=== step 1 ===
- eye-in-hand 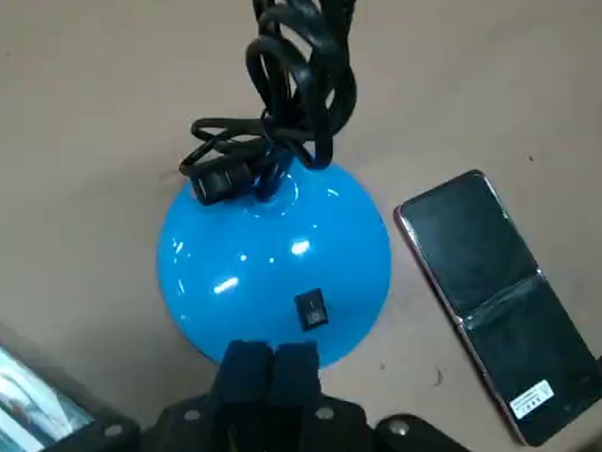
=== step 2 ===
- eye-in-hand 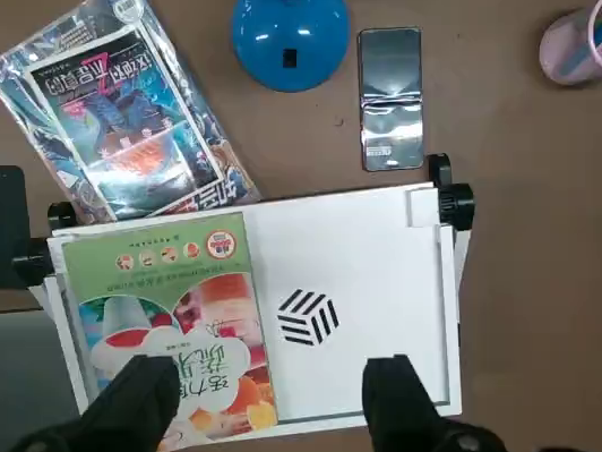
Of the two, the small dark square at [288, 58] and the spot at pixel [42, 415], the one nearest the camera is the small dark square at [288, 58].
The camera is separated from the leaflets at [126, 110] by 51cm.
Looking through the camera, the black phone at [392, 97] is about 53cm away.
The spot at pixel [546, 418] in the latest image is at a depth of 62cm.
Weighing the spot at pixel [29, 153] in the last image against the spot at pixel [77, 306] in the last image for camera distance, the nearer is the spot at pixel [77, 306] in the last image.
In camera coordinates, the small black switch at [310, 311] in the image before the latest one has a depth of 23cm.
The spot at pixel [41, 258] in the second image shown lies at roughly 43cm from the camera.
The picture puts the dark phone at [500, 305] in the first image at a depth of 28cm.
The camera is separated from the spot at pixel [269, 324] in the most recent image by 47cm.
